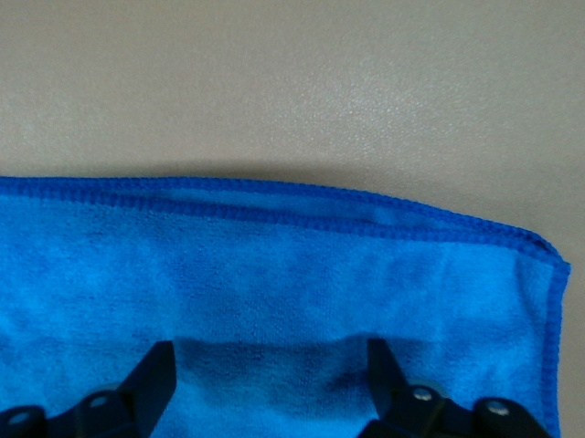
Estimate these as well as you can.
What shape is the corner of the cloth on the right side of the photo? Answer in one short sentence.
The corner is slightly rounded.
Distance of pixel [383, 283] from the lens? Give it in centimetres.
15
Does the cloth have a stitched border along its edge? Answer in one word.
Yes
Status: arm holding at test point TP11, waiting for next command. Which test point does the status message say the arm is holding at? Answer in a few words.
Test point TP11
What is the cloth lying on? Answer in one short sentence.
The cloth is lying on a plain beige surface.
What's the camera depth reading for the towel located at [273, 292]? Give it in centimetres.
15
